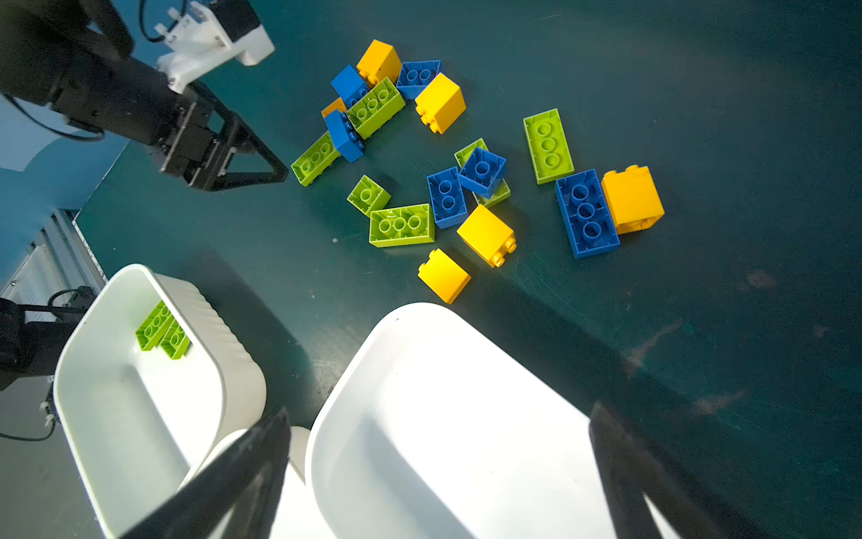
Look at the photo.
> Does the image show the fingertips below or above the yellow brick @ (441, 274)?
below
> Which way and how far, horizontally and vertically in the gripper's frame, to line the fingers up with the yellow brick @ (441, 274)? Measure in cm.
1.0 centimetres right and 5.7 centimetres down
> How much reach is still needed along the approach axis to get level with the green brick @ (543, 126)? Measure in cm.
24.6 centimetres
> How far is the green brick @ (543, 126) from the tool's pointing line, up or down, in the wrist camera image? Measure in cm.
5.6 centimetres up
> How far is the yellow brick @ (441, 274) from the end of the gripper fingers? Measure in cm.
18.9 centimetres
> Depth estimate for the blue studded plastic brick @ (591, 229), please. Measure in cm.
25.2 centimetres
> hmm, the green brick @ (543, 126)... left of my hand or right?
right
